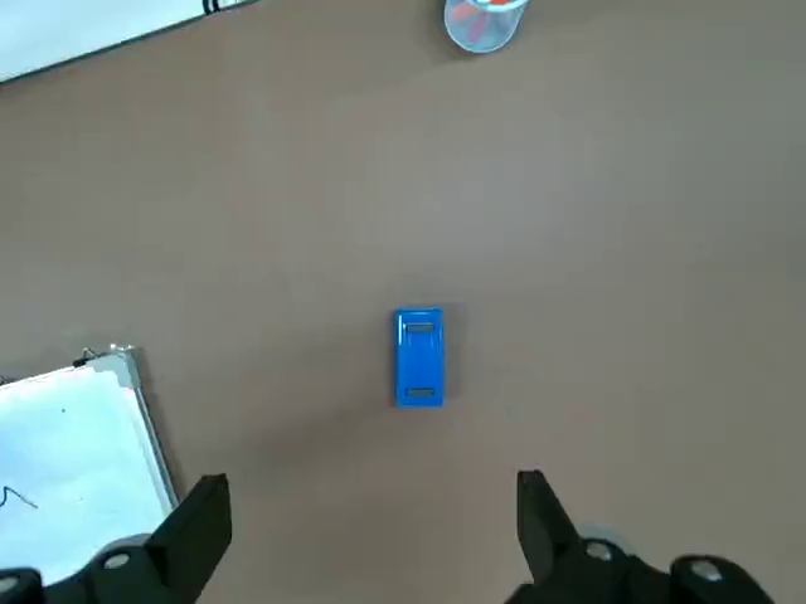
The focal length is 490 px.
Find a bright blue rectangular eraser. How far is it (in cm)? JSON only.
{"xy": [418, 326], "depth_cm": 52.1}
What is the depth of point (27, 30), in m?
0.517
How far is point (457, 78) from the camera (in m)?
0.536
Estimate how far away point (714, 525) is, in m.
0.571
